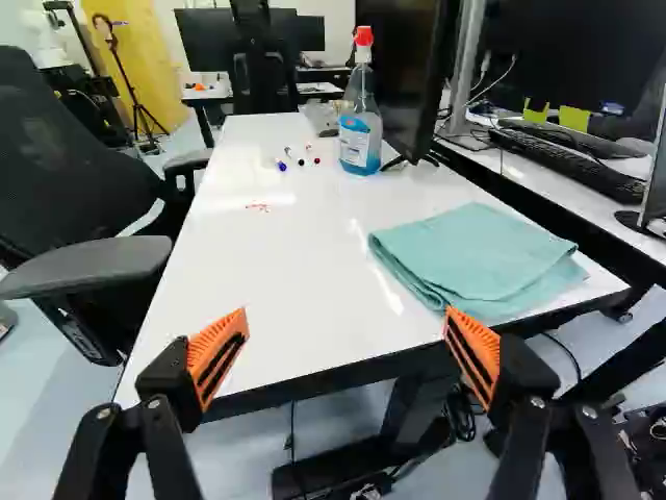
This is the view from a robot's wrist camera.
> From this vantage point, how far off is the point at 150,35? No need to be exact.
286 cm
> If you measured from the camera, would the point at 381,408 or the point at 625,190 be closer?
the point at 625,190
> Taking the point at 615,368 as the reference, how far behind it is the point at 142,13 in depth? No need to be exact.
206 cm
> The point at 276,92 is how far from the camera? No need to be exact.
124 cm
> How far away from the viewer does the point at 375,151 sit? No need to be exact.
57 cm
> What distance separates the point at 276,92 from the point at 142,13? No need to be exact.
304 cm
